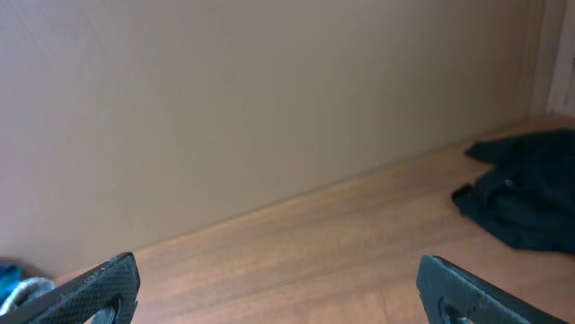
[INFO] depth margin the spot at pixel (393, 118) over the spot at pixel (225, 37): 0.102 m
[INFO] depth margin the spot at pixel (320, 223) over the spot at pixel (514, 256): 0.184 m
[INFO] the spot at pixel (25, 53) depth: 0.464 m
[INFO] the spot at pixel (132, 124) distance to camera: 0.536 m
